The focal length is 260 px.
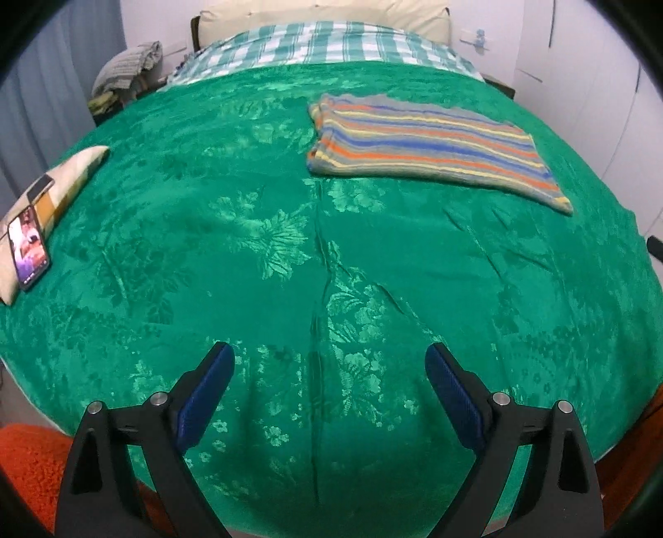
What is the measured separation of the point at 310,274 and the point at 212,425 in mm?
120

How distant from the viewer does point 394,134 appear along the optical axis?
0.30 meters

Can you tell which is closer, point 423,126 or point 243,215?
point 243,215

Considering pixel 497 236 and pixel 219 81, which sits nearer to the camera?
pixel 497 236

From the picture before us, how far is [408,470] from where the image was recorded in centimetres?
10.5

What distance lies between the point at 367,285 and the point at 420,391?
0.255ft

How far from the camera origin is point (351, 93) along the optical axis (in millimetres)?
422

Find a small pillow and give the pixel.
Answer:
(62,182)

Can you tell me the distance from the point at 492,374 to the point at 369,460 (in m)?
0.09

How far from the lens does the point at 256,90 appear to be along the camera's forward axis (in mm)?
475

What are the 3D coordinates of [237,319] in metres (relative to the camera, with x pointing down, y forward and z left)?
(0.030, 0.160, 0.060)

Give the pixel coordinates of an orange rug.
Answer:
(29,464)

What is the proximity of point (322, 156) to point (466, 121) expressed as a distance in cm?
30.5

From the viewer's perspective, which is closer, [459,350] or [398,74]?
[459,350]

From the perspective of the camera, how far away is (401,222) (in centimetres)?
20.5

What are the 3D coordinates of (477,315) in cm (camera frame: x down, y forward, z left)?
(2.9, 15.4, -10.4)

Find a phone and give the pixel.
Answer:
(29,248)

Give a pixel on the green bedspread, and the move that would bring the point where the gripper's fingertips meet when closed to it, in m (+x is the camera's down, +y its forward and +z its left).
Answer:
[290,257], offset (-0.048, 0.057, 0.027)

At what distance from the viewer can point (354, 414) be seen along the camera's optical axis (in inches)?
4.95

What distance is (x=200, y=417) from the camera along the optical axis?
7.0 centimetres

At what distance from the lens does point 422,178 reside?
0.810 feet

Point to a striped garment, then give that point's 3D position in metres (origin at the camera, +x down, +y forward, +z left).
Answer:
(431, 149), at (-0.161, 0.281, -0.133)
